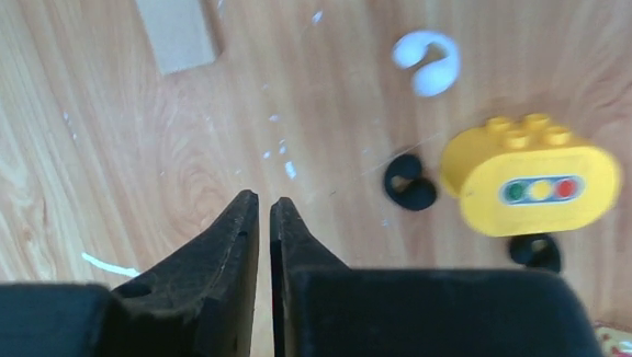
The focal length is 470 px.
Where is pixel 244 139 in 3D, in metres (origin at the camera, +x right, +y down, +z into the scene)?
(-0.033, -0.018, 0.211)

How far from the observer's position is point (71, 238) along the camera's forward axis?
9.05 inches

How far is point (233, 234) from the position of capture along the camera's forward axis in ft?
0.351

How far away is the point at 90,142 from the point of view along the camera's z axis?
208 mm

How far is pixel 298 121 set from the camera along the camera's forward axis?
0.209m

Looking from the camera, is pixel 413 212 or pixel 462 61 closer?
pixel 462 61

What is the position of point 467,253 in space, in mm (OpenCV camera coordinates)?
(76, 37, 246)

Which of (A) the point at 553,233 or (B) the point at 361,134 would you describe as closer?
(B) the point at 361,134

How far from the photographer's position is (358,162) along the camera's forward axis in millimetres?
220

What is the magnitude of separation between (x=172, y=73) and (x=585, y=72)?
177 millimetres

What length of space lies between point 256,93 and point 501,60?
0.106 meters

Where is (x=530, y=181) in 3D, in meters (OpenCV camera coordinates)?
(0.084, 0.001, 0.192)

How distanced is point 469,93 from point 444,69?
2.3 cm

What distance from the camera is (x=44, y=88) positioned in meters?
0.196

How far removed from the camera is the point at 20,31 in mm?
184

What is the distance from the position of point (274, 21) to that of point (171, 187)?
0.301ft

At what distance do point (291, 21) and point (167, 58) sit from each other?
53mm

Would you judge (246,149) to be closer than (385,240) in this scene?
Yes

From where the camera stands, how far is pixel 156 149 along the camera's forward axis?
8.32 inches

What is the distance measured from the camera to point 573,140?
0.192 metres

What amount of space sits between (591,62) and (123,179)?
21.5 cm
